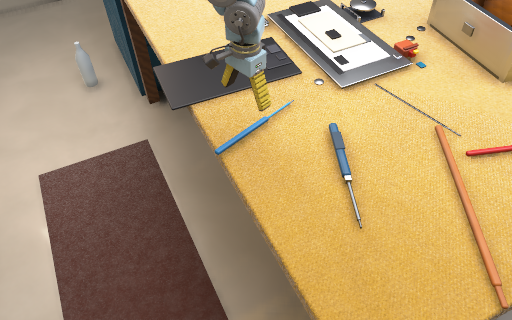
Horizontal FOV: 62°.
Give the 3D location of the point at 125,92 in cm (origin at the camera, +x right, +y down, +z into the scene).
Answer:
(-74.5, -38.5, 244.4)

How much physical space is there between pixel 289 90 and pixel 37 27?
2498mm

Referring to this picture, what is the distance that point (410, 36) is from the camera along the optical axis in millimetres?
1382

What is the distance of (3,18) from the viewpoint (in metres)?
3.082

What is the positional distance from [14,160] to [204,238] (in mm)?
1078

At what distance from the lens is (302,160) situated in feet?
3.380

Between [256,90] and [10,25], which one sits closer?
[256,90]

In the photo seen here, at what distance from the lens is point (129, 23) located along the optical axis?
6.595 ft

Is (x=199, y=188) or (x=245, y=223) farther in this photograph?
(x=199, y=188)

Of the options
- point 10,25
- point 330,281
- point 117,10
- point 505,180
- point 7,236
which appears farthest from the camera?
point 10,25

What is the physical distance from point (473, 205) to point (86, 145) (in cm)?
181.5

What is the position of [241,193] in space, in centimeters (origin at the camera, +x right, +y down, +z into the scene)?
(-3.3, 7.6, 97.2)

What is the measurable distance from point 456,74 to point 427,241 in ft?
1.998

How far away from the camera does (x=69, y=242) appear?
1.754m

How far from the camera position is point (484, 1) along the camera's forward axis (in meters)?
1.439

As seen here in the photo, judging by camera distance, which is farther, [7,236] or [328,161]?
[7,236]

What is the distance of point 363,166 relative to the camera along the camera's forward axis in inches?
39.81

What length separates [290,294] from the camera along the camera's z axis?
158.0cm

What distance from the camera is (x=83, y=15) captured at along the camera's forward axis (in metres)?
3.078

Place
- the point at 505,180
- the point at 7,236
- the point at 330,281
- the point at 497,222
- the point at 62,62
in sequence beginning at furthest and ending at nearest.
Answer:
the point at 62,62, the point at 7,236, the point at 505,180, the point at 497,222, the point at 330,281

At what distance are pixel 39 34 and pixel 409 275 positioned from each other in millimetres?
2945

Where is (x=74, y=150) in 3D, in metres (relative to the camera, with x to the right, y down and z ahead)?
(-0.904, -0.047, 2.133)

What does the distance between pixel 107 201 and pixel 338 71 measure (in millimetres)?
1196
